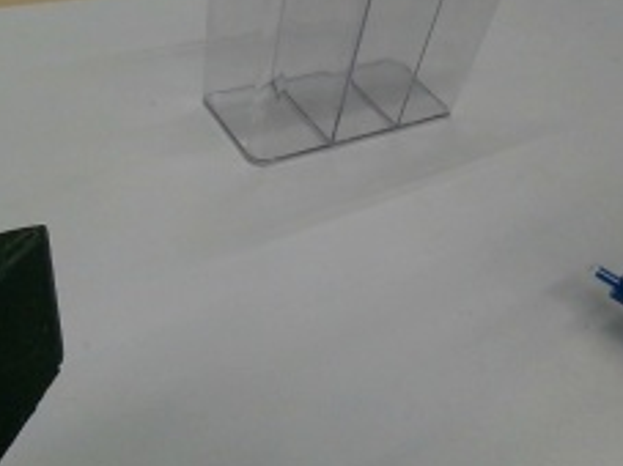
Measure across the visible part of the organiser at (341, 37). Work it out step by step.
Real size ~ 13.3 cm
Opposite edges: (207, 38), (481, 38)
Apparent size = 481 - 207 = 274 px
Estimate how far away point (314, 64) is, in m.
0.249
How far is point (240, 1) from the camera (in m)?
0.241
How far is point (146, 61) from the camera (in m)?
0.319
